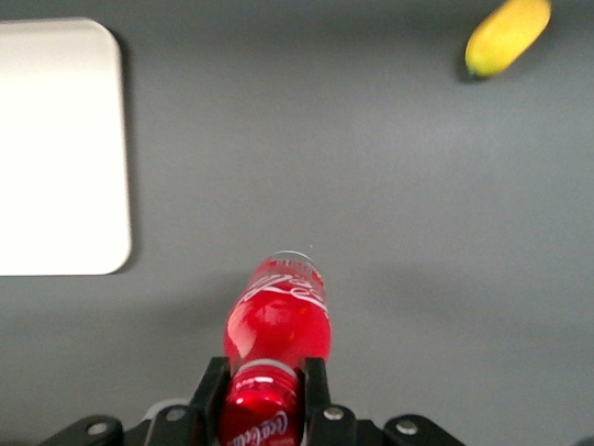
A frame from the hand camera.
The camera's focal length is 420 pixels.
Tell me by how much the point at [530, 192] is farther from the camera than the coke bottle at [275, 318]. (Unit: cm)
26.9 cm
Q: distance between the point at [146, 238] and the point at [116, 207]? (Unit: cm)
4.6 cm
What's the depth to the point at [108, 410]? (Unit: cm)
46.4 cm
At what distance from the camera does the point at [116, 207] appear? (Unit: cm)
44.8 cm
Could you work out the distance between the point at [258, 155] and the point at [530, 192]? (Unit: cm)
28.5 cm
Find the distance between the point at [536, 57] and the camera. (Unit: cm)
43.3 cm
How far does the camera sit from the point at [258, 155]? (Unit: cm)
44.5 cm
